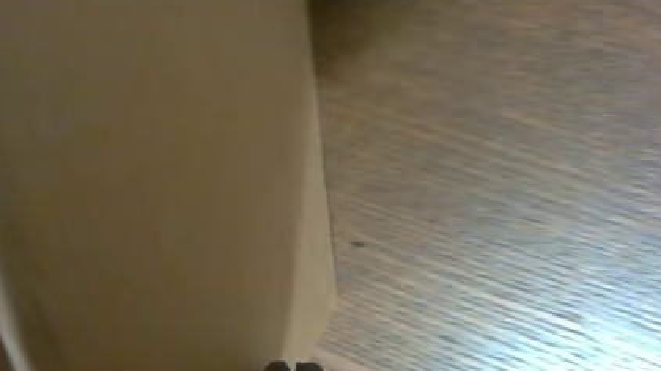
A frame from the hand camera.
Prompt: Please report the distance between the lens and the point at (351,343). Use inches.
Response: Depth: 6.1 inches.

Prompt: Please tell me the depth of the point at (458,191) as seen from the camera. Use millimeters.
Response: About 135 millimeters.

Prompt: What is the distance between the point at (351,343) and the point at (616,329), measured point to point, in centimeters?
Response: roughly 7.1 centimeters

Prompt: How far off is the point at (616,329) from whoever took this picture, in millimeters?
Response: About 136 millimeters from the camera.

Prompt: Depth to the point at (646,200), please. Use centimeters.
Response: About 12.5 centimeters from the camera.

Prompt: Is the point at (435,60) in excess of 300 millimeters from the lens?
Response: No.

